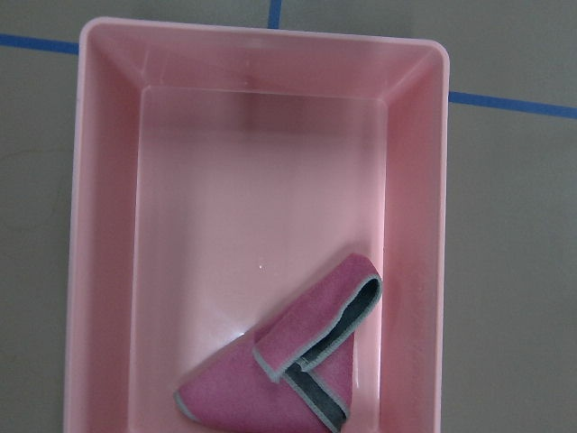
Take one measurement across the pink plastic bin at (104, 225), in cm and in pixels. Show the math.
Real span ≈ 24.7 cm
Edges: (71, 225), (444, 234)
Apparent span = √((444 − 71)² + (234 − 225)²) = 373 px
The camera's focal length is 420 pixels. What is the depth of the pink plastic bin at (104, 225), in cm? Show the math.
Distance = focal length × real span ÷ apparent span = 420 × 24.7 ÷ 373 = 27.8 cm
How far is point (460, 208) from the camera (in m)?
0.39
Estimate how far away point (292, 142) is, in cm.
37.7
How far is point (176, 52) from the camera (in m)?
0.31
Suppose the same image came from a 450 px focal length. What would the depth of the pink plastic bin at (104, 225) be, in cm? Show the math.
Distance = focal length × real span ÷ apparent span = 450 × 24.7 ÷ 373 = 29.8 cm
